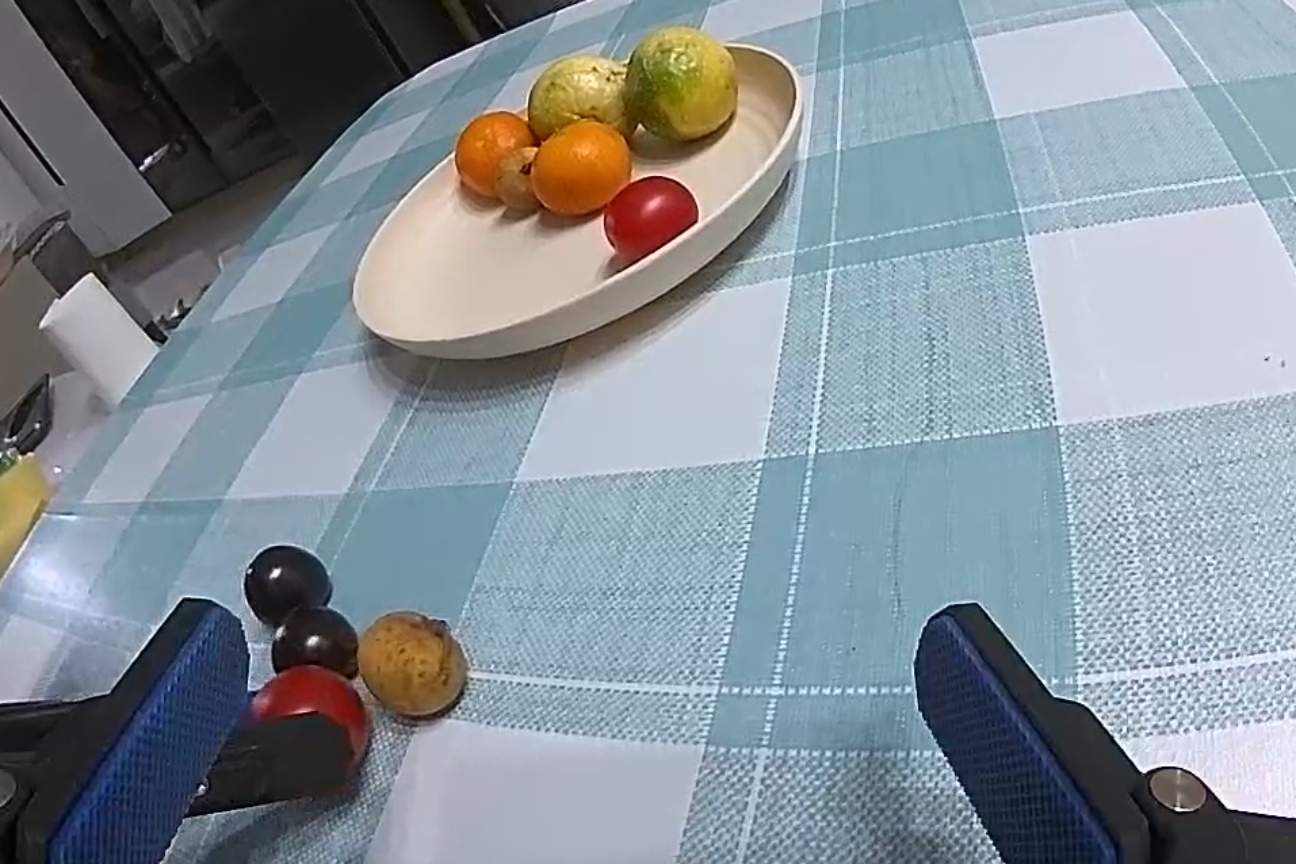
**Camera distance of the brown fruit @ (411, 662)?
1. 19.5 centimetres
2. 71.8 centimetres
3. 37.4 centimetres**
1

**Estimate how far the brown fruit @ (411, 662) lies from the yellow-green fruit @ (681, 75) in the physical scene.
1. 44.9 centimetres
2. 24.7 centimetres
3. 147.5 centimetres
4. 81.3 centimetres**
2

**What's the z-distance of the yellow-green fruit @ (681, 75) from the camera?
1. 32.2 centimetres
2. 48.2 centimetres
3. 72.2 centimetres**
1

**Planning a pinch grasp on the yellow-green fruit @ (681, 75): how wide is it?
1. 4.6 centimetres
2. 7.1 centimetres**
1

